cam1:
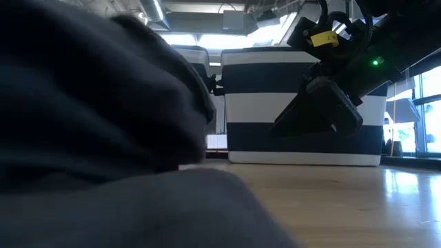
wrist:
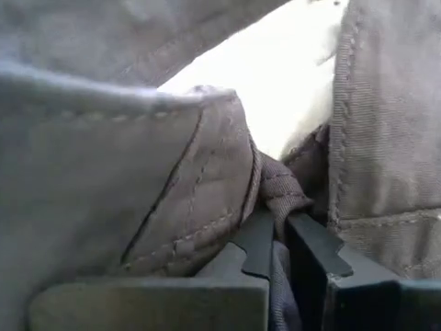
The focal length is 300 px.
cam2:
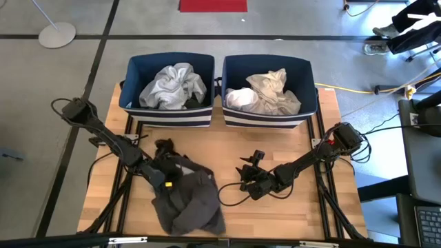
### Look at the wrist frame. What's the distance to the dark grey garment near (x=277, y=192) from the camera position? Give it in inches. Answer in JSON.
{"answer_in": 3.9}

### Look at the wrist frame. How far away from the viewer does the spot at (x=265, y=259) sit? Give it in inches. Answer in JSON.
{"answer_in": 2.6}

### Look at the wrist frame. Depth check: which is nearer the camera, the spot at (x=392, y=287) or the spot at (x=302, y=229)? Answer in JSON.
{"answer": "spot at (x=392, y=287)"}

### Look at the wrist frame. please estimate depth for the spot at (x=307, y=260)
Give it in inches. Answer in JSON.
{"answer_in": 2.7}

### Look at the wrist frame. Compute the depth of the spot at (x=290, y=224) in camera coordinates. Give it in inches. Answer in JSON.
{"answer_in": 3.4}

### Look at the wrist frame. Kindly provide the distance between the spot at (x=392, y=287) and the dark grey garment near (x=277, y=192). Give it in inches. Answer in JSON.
{"answer_in": 2.6}

